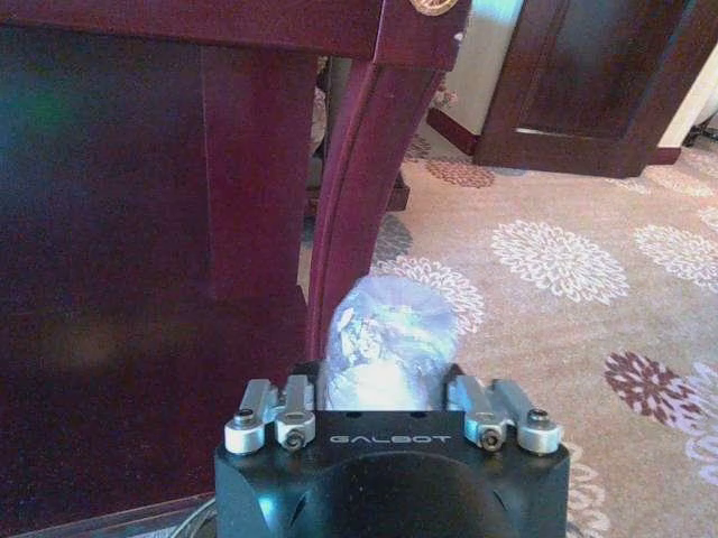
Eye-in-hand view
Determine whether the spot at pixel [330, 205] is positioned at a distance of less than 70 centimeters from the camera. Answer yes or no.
yes
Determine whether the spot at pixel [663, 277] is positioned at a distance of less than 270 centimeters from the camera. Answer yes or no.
yes
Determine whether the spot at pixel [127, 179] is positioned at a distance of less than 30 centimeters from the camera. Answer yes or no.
no
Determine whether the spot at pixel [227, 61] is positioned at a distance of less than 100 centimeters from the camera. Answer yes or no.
yes
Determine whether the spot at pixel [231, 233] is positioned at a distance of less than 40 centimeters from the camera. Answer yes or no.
no
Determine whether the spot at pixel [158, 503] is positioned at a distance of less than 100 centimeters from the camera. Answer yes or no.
yes
